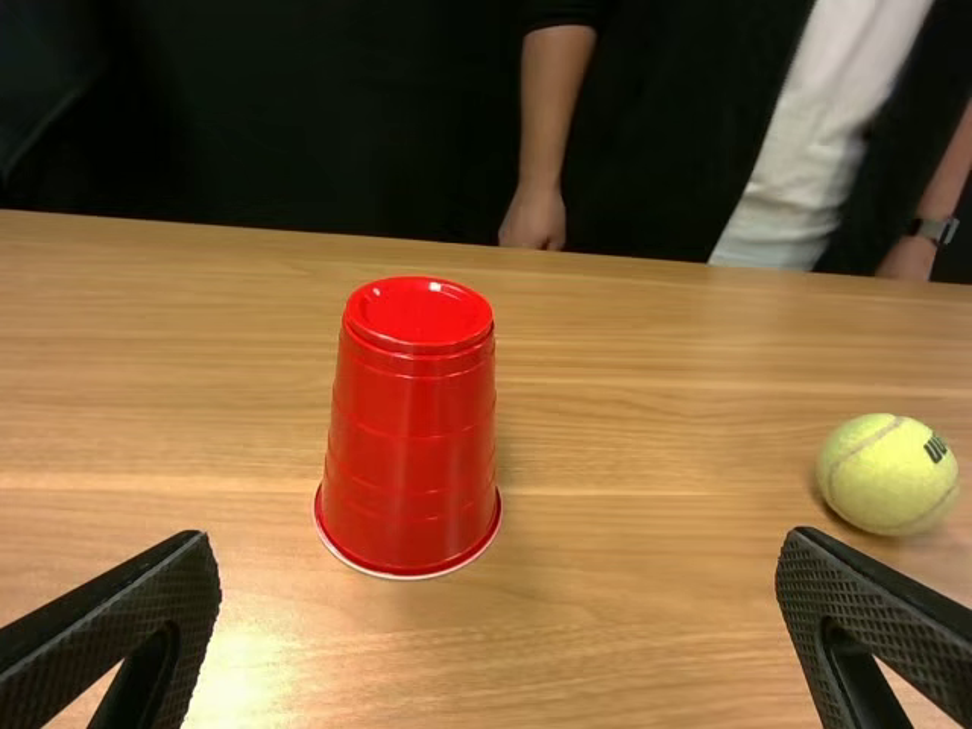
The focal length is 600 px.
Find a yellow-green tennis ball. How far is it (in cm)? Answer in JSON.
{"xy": [889, 473], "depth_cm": 29.7}
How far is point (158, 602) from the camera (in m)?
0.068
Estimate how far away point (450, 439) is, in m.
0.245
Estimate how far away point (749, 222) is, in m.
0.667
